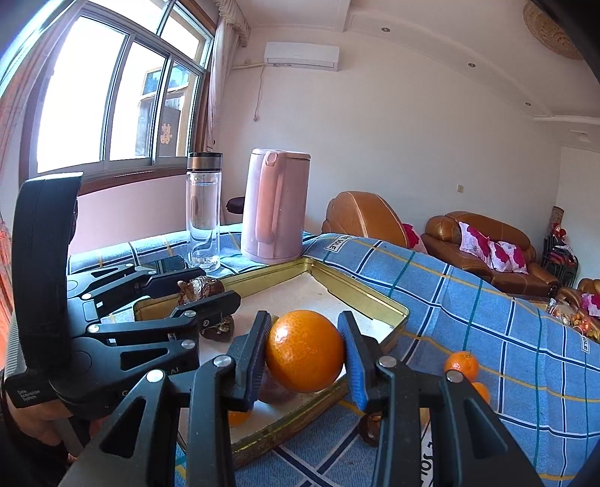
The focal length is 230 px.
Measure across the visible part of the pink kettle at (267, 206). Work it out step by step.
Real span ≈ 12.7 cm
Edges: (244, 204), (305, 210)
Span in pixels = sqrt((305 - 244)^2 + (210 - 204)^2) = 61 px
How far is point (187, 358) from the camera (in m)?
0.093
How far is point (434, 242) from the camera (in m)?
2.143
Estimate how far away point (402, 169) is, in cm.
227.9
